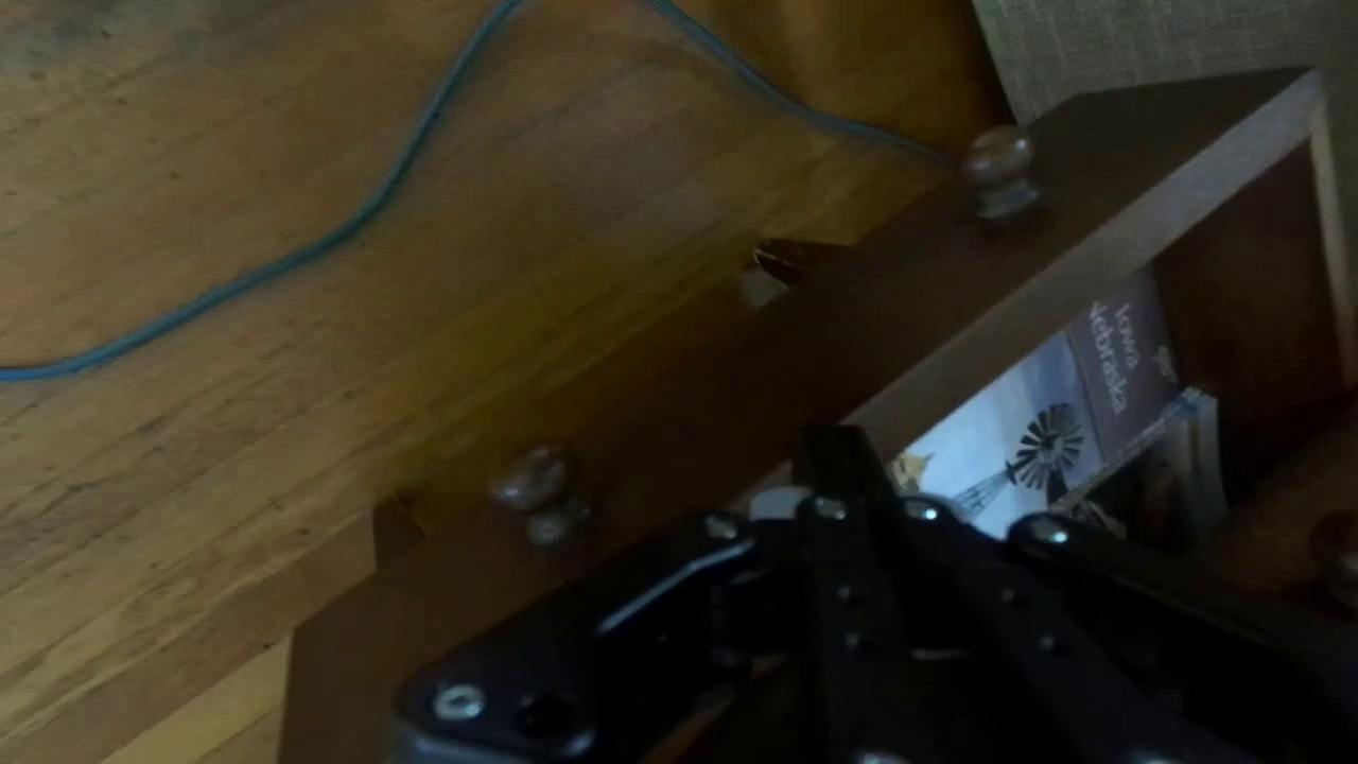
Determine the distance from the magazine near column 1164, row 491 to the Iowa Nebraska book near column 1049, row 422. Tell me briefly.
Straight line: 78 mm.
